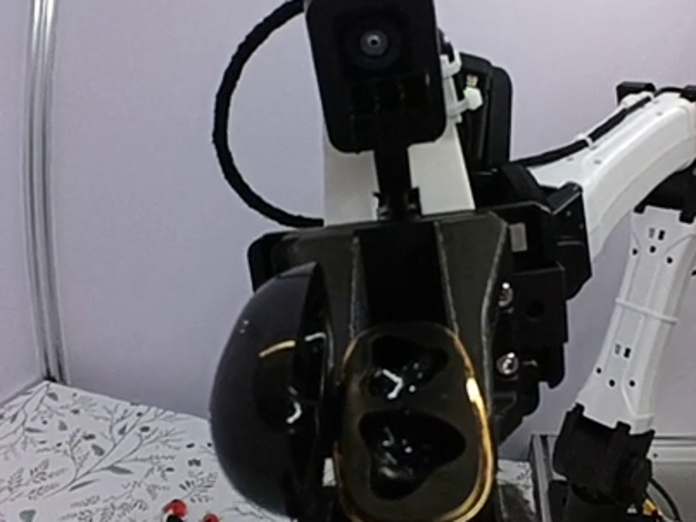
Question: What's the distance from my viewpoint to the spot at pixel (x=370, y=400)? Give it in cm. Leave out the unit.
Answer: 8.8

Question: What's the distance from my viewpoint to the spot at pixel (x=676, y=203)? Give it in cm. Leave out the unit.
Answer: 42.8

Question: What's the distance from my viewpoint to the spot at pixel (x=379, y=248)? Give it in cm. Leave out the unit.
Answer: 17.0

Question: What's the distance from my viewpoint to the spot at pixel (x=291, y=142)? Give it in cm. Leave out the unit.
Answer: 71.1

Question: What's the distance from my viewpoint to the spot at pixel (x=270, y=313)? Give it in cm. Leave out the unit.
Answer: 9.4

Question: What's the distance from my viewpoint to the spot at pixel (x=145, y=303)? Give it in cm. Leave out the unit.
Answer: 81.4

